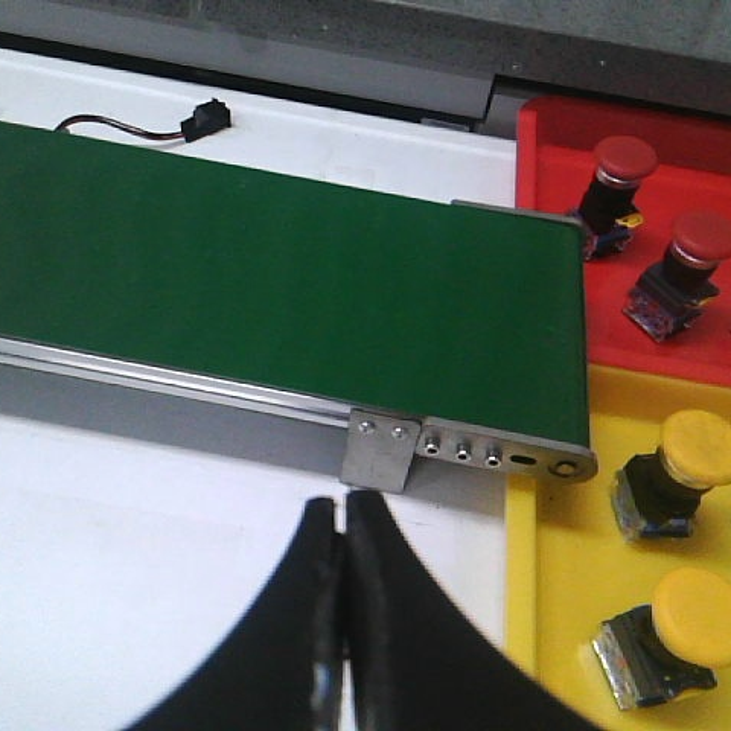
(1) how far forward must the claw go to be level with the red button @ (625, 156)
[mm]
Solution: 375
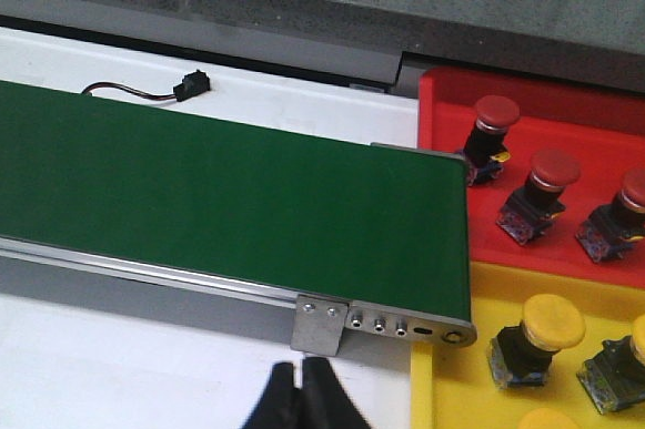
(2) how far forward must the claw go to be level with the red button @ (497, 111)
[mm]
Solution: 376
